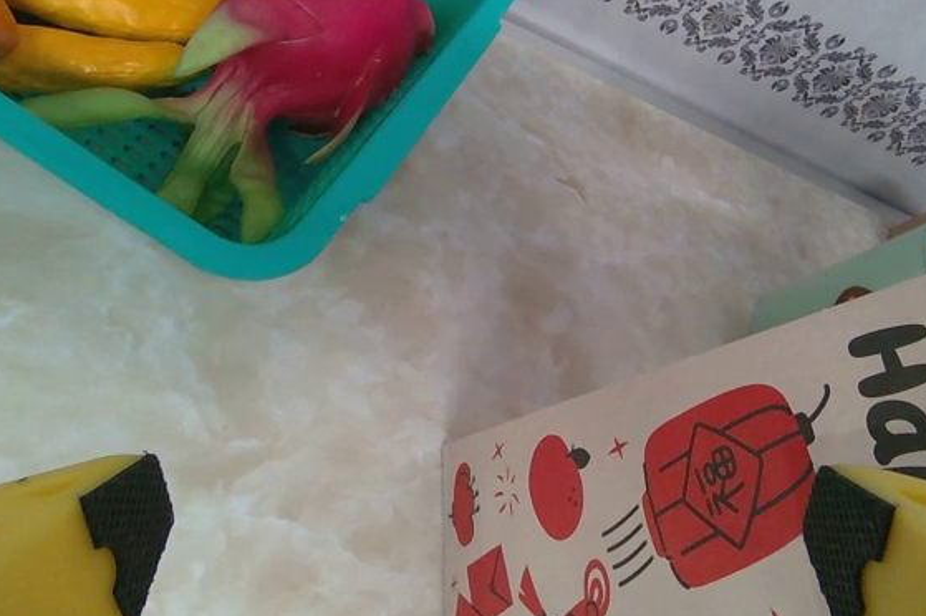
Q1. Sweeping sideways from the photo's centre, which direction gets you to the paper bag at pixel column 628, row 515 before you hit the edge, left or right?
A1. Right.

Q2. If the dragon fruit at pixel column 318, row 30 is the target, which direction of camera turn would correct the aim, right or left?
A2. Left.

